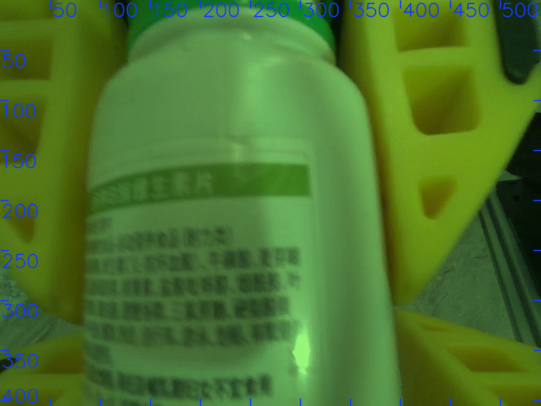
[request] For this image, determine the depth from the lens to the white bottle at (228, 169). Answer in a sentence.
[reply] The white bottle at (228, 169) is at a depth of 4.5 cm.
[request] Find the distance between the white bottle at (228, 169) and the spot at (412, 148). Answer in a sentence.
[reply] As the crow flies, the white bottle at (228, 169) to the spot at (412, 148) is 2.6 cm.
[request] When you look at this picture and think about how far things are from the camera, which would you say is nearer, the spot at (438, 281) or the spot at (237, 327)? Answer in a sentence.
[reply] In this photo, of the spot at (438, 281) and the spot at (237, 327), the one closer to the camera is the spot at (237, 327).
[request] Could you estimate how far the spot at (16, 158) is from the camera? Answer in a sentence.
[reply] The spot at (16, 158) appears at a camera distance of 5.2 cm.
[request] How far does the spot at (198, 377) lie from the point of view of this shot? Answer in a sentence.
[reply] The spot at (198, 377) has a depth from the camera of 4.3 cm.
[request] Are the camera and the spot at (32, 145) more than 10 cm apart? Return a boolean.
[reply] false
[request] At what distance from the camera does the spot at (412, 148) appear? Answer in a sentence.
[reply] Relative to the camera, the spot at (412, 148) sits at a depth of 4.7 cm.
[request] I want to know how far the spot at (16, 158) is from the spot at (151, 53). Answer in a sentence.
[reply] Taking depth into account, the spot at (16, 158) and the spot at (151, 53) are 2.7 cm apart.
